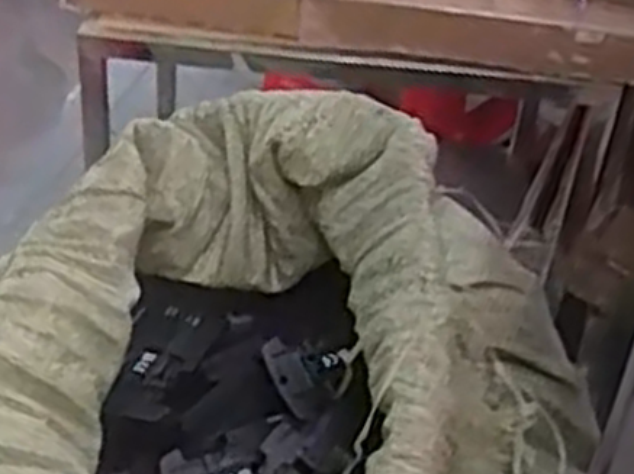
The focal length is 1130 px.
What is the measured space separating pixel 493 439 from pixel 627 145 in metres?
0.62

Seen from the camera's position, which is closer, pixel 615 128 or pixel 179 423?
pixel 179 423

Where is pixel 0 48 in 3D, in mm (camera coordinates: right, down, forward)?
(-579, -346, 2047)

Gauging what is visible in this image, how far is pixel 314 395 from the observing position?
22.71 inches

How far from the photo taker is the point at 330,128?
1.915 ft

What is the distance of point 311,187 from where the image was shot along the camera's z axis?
0.60 meters

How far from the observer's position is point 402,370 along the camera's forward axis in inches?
18.92

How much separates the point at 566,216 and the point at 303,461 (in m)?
0.70

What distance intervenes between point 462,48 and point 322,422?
53.0cm

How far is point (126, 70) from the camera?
1.11 metres

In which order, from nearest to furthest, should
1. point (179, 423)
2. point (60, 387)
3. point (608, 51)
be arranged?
point (60, 387), point (179, 423), point (608, 51)

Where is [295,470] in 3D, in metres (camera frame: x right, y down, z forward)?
(-0.011, 0.117, 0.565)

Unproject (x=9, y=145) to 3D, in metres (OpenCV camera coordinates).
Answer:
(-0.467, -0.139, 1.696)

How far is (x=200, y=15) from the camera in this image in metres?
1.05

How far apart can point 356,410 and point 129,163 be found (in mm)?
170

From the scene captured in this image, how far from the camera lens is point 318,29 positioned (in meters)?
1.01

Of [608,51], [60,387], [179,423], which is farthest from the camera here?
[608,51]

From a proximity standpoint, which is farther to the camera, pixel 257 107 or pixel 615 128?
pixel 615 128

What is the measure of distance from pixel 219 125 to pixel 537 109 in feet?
3.67

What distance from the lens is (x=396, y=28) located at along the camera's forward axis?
1016mm

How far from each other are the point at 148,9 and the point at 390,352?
651 millimetres

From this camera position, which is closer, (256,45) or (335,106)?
(335,106)

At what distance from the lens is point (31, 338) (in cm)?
51.1
